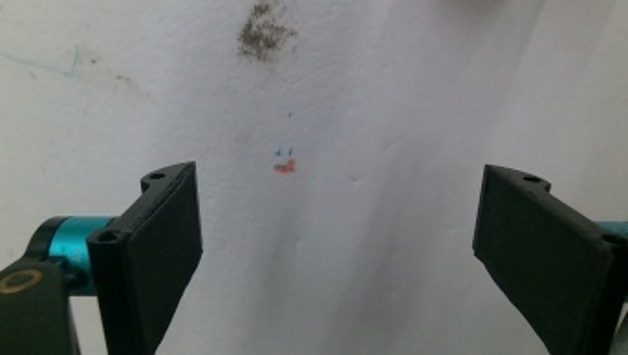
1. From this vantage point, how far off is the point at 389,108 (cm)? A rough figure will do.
Close to 16 centimetres.
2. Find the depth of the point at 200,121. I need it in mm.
Around 169 millimetres.
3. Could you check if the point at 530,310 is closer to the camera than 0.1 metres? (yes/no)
yes
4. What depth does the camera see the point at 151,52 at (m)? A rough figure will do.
0.17 metres.
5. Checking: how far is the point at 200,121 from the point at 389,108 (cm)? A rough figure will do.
Around 8 centimetres, point to point.
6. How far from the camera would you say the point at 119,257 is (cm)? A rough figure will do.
7 centimetres or so.
